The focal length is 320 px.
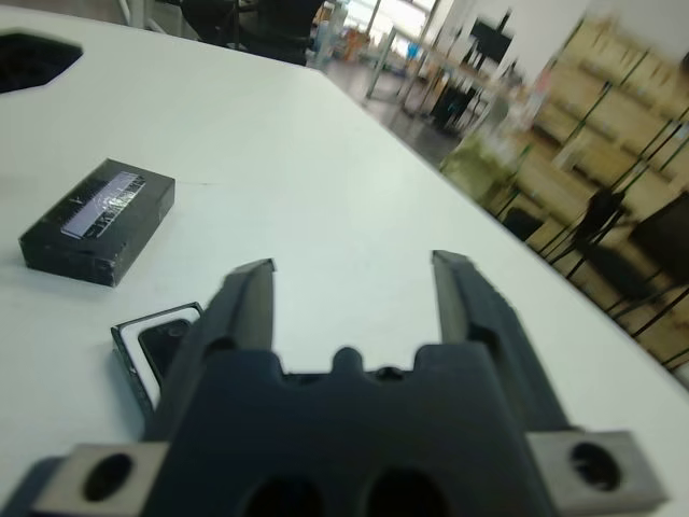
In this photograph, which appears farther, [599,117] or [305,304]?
[599,117]

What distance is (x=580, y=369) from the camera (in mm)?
386

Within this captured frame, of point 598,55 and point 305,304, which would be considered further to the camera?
point 598,55

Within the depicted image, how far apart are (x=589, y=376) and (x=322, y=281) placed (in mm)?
345

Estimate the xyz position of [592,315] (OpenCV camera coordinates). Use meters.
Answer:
(0.379, 0.062, 0.509)

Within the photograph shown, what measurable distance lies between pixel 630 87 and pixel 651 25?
0.439 metres

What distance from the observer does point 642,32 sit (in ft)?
7.223

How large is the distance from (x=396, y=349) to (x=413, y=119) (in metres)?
4.389

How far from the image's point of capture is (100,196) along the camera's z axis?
235 mm

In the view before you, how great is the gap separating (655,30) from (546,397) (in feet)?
11.310

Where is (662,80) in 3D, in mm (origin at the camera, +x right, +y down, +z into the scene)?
(2153, -1376, 2142)

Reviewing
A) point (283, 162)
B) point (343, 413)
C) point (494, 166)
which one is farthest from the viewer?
point (494, 166)

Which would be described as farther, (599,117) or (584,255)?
(599,117)

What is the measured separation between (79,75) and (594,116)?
127.40 inches

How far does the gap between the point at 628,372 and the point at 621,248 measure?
2.254 m

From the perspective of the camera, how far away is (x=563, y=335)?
0.426m

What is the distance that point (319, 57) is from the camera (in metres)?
3.454

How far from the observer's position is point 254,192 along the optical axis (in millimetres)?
361

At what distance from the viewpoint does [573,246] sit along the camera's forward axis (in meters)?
1.986

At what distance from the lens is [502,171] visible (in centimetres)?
230.5

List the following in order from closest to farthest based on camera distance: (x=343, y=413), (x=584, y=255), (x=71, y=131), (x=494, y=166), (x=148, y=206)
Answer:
1. (x=343, y=413)
2. (x=148, y=206)
3. (x=71, y=131)
4. (x=584, y=255)
5. (x=494, y=166)

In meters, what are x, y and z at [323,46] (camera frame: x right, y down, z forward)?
(-0.344, -2.453, 3.403)

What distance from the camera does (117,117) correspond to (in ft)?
1.159
